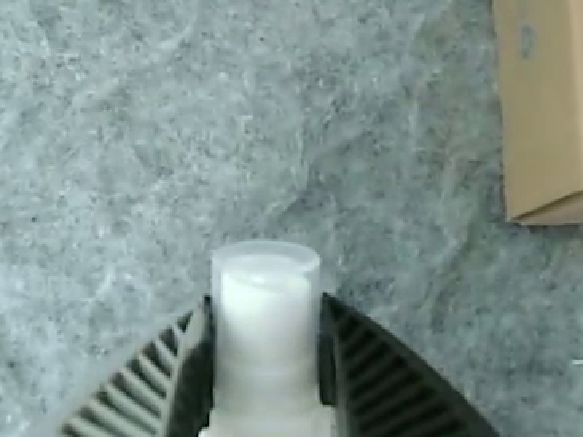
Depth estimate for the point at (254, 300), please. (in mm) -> 124
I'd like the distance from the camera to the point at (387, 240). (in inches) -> 6.9
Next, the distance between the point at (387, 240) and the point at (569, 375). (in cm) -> 5.4
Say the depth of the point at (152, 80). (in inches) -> 7.2
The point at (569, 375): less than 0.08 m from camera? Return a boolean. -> false
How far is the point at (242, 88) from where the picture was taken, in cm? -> 18.2
